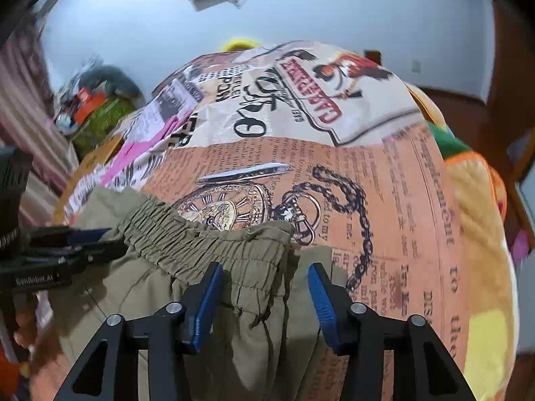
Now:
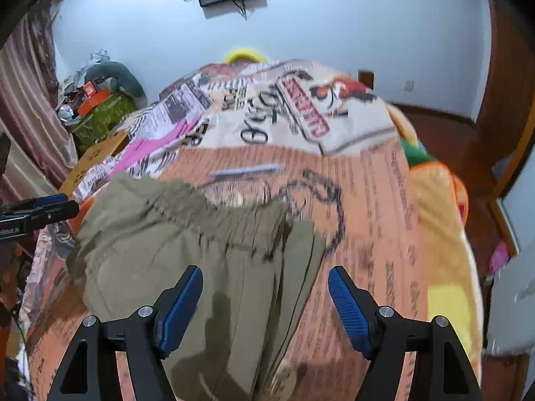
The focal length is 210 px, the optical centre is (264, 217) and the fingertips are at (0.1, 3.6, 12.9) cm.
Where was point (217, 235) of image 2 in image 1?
[193, 276]
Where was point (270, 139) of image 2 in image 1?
[269, 129]
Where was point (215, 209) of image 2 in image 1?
[196, 236]
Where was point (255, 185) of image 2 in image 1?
[252, 191]
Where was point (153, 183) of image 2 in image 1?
[133, 197]
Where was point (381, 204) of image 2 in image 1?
[414, 209]
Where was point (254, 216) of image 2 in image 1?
[242, 252]
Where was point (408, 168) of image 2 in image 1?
[442, 160]
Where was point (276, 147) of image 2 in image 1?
[276, 140]
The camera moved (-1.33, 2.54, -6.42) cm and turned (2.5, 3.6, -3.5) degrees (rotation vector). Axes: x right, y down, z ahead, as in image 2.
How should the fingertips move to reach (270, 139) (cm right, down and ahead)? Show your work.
Same point in image 1: (269, 129)
Lens distortion: small
Without the rotation = (269, 129) rotated by (-2.5, -3.6, 3.5) degrees = (261, 140)
Shift in x = 261 - 270 = -9 px, too small to triangulate
Estimated depth: about 33.9 cm
Right of the camera: about 1.0 cm
Down from the camera: about -13.3 cm
From the fingertips = (right, down, depth) - fingertips = (1.0, -13.3, 33.9) - (0.1, 3.6, 12.9) = (0.9, -16.9, 21.0) cm
Between the fingers? no
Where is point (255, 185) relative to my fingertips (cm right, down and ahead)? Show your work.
Same point in image 1: (252, 191)
Lens distortion: small
Without the rotation = (252, 191) rotated by (-2.5, -3.6, 3.5) degrees = (240, 199)
Shift in x = 240 - 255 = -15 px
Pixels from centre = 240 - 264 = -24 px
Depth = (focal length * move right - pixels from centre * move ahead) / shift = (210 * (-1.33) - (-24) * (-6.42)) / (-15) = (-279.3 - 154.08) / (-15) = -433.38 / (-15) = 28.9 cm
Right of the camera = (x - centre x) * depth / focal length = (255 - 264) * 28.9 / 210 = -1.2 cm
Down from the camera = (y - centre y) * depth / focal length = (185 - 217) * 28.9 / 210 = -4.4 cm
From the fingertips = (right, down, depth) - fingertips = (-1.2, -4.4, 28.9) - (0.1, 3.6, 12.9) = (-1.3, -8.0, 16.0) cm
Between the fingers? no
